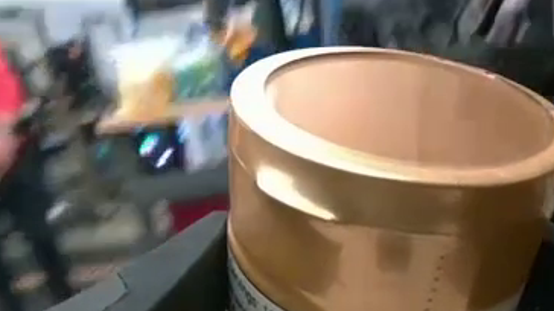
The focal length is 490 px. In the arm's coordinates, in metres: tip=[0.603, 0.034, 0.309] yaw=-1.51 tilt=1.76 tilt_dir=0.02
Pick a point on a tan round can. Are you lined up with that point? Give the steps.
Tan round can: pixel (393, 235)
Where the gripper would land, going straight down: (373, 241)
Gap right in the image ≈ 0.001 m
Gap up in the image ≈ -0.042 m
Image right, in the arm's axes = (cos(yaw), sin(yaw)) = (cos(-1.51), sin(-1.51)) = (0.061, -0.998)
Image up, in the arm's axes = (-sin(yaw), cos(yaw)) = (0.998, 0.061)
Move = gap right × image right + gap up × image up = 0.001 × (0.061, -0.998) + (-0.042) × (0.998, 0.061) = (-0.042, -0.004) m
Target = tip + move = (0.603, 0.034) + (-0.042, -0.004) = (0.561, 0.030) m
Distance to move = √((-0.042)² + (-0.004)²) = 0.042 m
Lined up (within 0.02 m)? 0.042 ≥ 0.02, so no
